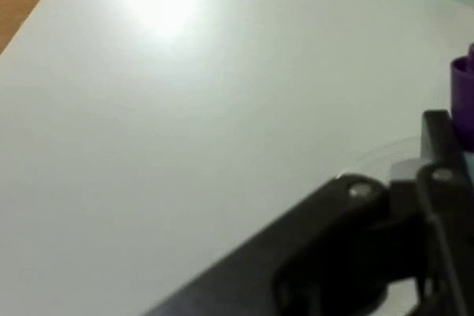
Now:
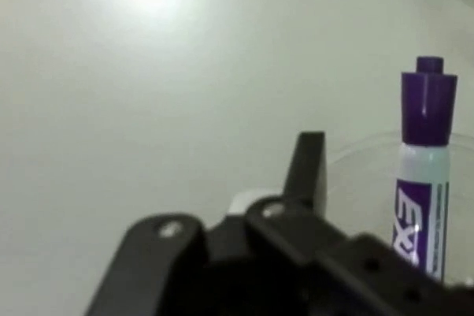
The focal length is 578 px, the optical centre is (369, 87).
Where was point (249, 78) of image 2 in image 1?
[267, 98]
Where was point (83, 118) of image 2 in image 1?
[108, 148]
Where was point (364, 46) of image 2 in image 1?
[378, 59]
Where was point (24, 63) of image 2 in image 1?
[48, 97]
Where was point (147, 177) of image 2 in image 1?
[173, 202]
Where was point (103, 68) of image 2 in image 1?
[125, 98]
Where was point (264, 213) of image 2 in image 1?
on the gripper
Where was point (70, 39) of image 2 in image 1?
[91, 71]
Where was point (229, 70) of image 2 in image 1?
[247, 92]
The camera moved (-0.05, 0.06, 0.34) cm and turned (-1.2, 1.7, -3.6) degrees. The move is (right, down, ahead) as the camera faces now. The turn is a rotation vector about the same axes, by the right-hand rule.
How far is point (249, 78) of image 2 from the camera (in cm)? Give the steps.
In image 1: (267, 98)
Lens distortion: small
Without the rotation = (267, 98) rotated by (1.2, -1.7, 3.6) degrees = (249, 79)
Parallax in y = 79 - 78 = 1 px, too small to triangulate
Depth ~ 32.9 cm
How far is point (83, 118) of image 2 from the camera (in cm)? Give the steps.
In image 1: (108, 148)
Lens distortion: small
Without the rotation = (108, 148) rotated by (1.2, -1.7, 3.6) degrees = (85, 119)
Parallax in x = 85 - 83 = 2 px, too small to triangulate
Depth ~ 29.5 cm
